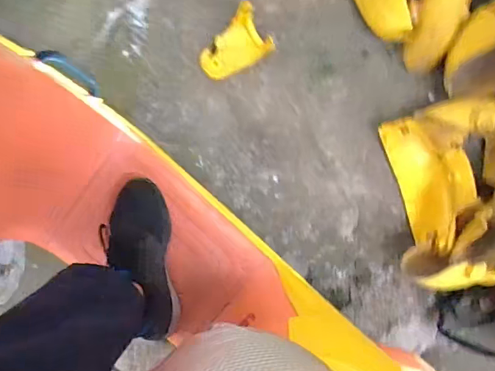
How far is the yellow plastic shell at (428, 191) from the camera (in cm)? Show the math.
Endpoints: (405, 117), (450, 250)
Physical size ≈ 31.7 cm
Apparent size = √((450 − 405)² + (250 − 117)²) = 140 px
Focal length ≈ 450 px
Distance = focal length × physical size ÷ apparent size = 450 × 31.7 ÷ 140 = 101.9 cm
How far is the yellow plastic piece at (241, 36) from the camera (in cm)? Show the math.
Endpoints: (200, 68), (256, 26)
Physical size ≈ 15.8 cm
Apparent size = √((256 − 200)² + (68 − 26)²) = 70 px
Distance = focal length × physical size ÷ apparent size = 450 × 15.8 ÷ 70 = 101.6 cm
